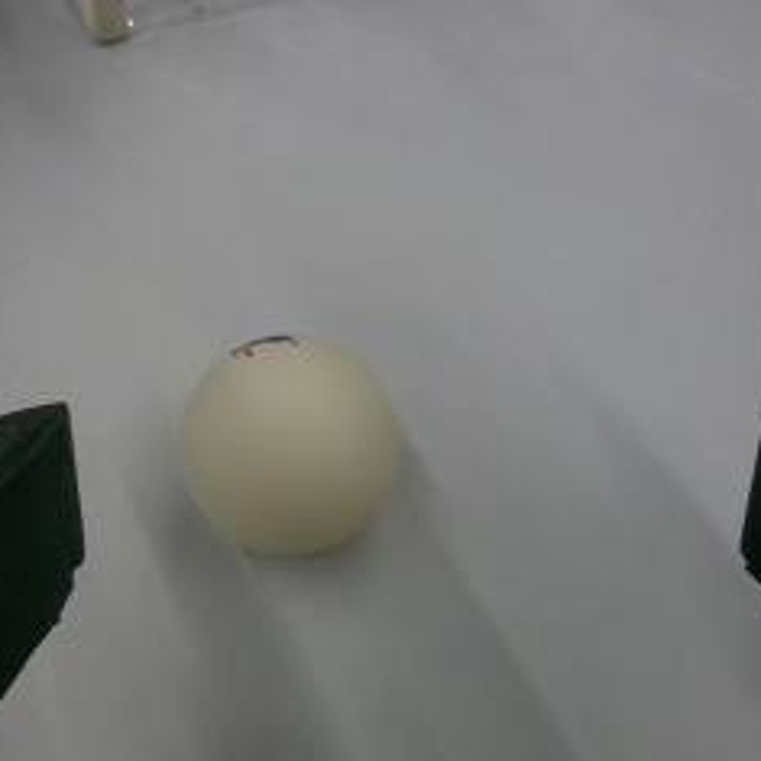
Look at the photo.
### Width of the white ping-pong ball located at (293, 445) greater than 8 centimetres? Return a boolean.
False

